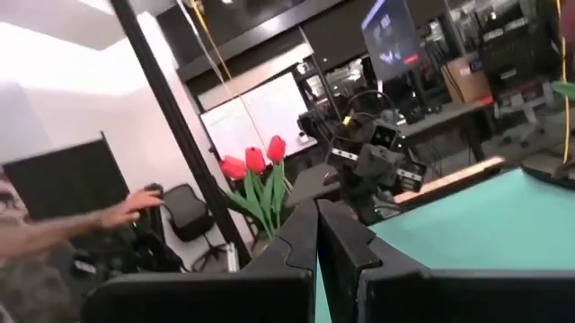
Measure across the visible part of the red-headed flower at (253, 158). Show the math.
Real span ~ 4.7 cm
Edge pixels: (250, 147), (258, 173)
Span in the image = sqrt((258 - 250)**2 + (173 - 147)**2) = 27 px
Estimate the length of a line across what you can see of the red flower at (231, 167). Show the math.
Real span ~ 4.1 cm
Edge pixels: (220, 167), (244, 167)
Span in the image = 244 - 220 = 24 px
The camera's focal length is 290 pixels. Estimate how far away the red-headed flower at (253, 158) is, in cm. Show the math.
Distance = focal length * real span / span in the image = 290 * 4.7 / 27 = 50.5 cm
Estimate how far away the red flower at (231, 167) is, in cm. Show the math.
Distance = focal length * real span / span in the image = 290 * 4.1 / 24 = 49.5 cm
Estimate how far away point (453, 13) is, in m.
3.371
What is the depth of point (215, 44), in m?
3.681
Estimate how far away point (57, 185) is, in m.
2.116
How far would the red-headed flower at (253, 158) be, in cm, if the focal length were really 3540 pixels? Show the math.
Distance = focal length * real span / span in the image = 3540 * 4.7 / 27 = 616.2 cm
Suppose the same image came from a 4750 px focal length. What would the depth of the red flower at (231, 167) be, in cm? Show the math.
Distance = focal length * real span / span in the image = 4750 * 4.1 / 24 = 811.5 cm
